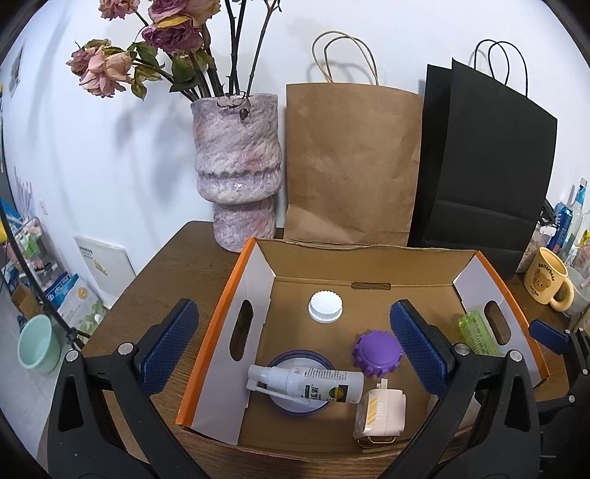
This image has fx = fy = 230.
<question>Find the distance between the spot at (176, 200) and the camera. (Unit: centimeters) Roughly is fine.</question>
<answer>46 cm</answer>
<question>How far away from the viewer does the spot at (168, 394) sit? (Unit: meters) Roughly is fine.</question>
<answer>0.16 m</answer>
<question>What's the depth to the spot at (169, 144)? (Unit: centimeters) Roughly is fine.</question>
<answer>39 cm</answer>
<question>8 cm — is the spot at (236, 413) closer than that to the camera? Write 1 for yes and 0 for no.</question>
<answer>0</answer>
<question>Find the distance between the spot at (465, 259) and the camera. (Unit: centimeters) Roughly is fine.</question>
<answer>26 cm</answer>
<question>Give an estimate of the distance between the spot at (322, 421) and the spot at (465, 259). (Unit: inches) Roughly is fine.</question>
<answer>11 in</answer>
